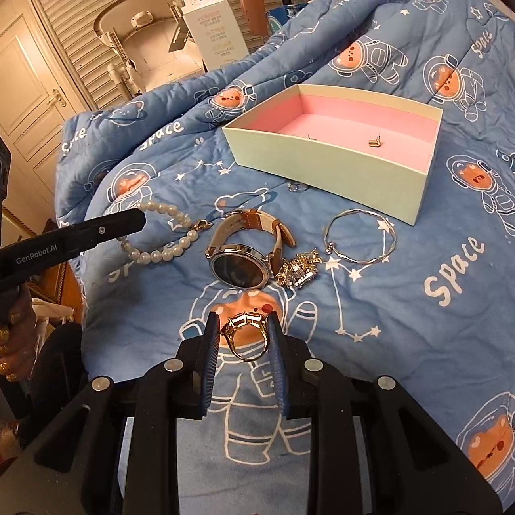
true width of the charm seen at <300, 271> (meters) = 0.021
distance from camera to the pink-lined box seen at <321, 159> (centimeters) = 17.4
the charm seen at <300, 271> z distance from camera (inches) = 6.1
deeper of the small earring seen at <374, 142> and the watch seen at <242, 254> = small earring
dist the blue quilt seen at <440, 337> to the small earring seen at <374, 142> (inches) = 8.4
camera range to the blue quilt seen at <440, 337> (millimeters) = 101
